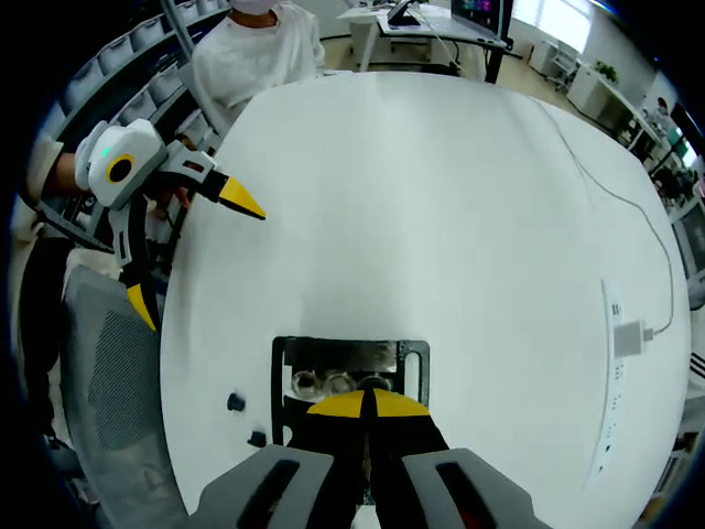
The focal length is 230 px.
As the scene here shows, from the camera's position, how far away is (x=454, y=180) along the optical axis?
0.775ft

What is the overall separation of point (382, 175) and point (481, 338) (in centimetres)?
19.9

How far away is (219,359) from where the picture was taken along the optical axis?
19.8cm

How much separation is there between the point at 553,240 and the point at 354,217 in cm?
23.4

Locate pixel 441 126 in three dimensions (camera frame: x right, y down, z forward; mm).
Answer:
(109, -220, 267)

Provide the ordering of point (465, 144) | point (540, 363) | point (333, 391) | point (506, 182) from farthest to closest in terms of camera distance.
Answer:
1. point (465, 144)
2. point (506, 182)
3. point (540, 363)
4. point (333, 391)

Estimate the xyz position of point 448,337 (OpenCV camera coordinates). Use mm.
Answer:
(73, 50, 189)

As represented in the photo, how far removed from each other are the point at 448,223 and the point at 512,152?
0.587 ft

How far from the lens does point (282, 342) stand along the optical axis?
195 mm

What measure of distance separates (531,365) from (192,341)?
0.358 meters

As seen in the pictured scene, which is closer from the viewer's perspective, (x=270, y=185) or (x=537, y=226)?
(x=537, y=226)

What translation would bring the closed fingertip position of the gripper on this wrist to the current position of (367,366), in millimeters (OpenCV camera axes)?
(-2, -5, 22)

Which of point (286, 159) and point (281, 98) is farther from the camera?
point (281, 98)

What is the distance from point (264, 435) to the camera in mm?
171

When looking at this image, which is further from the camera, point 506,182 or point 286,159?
point 286,159

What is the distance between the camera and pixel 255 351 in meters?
0.199

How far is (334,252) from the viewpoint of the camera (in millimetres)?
221

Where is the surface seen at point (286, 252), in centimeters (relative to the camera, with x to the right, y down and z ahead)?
(-7.8, -2.8, 22.5)

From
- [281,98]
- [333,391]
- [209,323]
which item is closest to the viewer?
[333,391]

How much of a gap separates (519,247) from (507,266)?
3.0 centimetres

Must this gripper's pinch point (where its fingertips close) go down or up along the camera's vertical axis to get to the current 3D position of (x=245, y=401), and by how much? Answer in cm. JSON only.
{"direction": "down", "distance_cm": 5.7}

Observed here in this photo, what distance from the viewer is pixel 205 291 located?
0.222 metres

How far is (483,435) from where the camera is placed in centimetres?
15.9

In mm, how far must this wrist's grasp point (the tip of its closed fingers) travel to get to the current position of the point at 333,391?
29

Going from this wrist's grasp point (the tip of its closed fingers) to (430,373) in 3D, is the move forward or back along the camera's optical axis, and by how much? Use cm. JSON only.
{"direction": "forward", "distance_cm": 5.6}

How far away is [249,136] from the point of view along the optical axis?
0.300 metres

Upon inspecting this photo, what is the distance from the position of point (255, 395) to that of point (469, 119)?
0.455m
